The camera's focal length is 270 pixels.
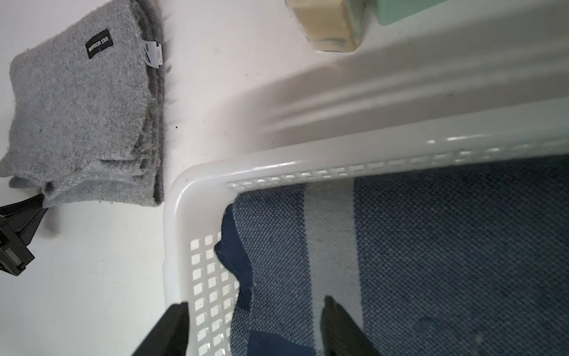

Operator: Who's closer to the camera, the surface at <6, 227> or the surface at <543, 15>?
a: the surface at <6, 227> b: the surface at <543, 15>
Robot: b
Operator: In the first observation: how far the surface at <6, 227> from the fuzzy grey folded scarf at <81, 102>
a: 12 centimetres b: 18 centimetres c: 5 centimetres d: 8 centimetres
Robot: b
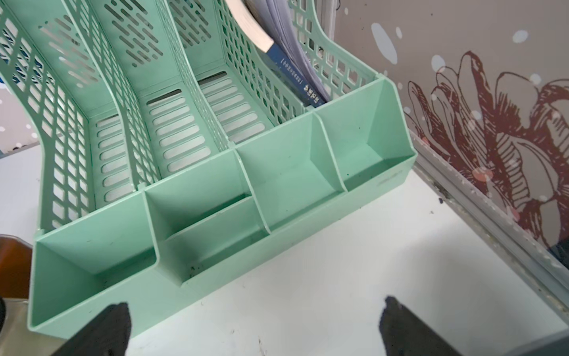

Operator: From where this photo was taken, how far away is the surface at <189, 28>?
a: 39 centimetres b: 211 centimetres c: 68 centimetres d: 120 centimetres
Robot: a
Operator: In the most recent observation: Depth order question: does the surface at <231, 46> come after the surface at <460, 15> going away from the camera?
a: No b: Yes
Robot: b
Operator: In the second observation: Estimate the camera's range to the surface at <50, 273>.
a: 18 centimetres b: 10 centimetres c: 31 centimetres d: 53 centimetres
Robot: a
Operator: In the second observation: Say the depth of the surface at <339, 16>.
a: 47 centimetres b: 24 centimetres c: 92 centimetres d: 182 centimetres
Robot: a
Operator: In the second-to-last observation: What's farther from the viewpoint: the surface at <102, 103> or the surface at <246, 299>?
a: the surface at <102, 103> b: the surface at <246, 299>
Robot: a
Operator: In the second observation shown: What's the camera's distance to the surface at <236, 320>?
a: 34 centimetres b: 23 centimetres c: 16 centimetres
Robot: b
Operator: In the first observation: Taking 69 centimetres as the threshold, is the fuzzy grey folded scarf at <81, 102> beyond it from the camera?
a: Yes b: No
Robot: b
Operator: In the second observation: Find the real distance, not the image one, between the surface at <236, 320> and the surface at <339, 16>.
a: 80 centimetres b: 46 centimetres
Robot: b
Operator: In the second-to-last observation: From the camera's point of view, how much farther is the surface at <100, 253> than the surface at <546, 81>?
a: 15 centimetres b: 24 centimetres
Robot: a
